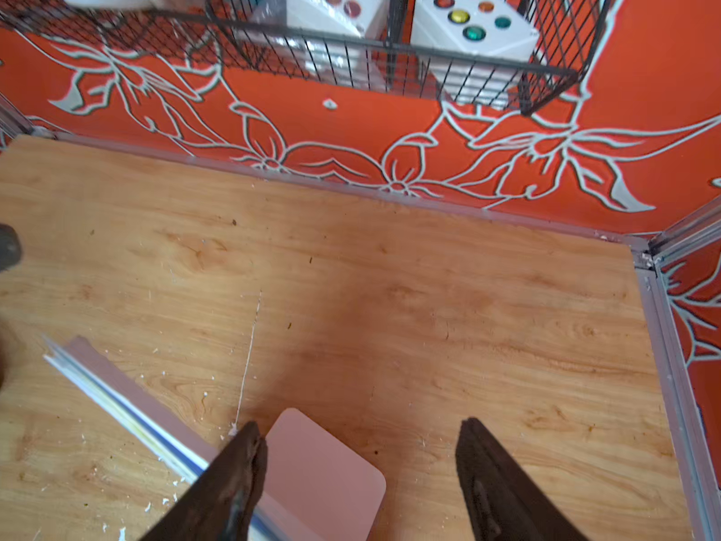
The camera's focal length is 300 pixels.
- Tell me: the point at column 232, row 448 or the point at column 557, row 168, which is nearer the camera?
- the point at column 232, row 448
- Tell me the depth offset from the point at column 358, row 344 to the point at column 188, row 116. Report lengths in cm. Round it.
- 7 cm
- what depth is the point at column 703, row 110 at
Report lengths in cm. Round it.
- 34 cm
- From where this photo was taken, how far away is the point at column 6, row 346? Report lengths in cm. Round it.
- 41 cm
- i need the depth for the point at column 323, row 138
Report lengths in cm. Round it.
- 48 cm
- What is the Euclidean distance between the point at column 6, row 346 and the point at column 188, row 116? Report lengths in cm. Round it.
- 39 cm
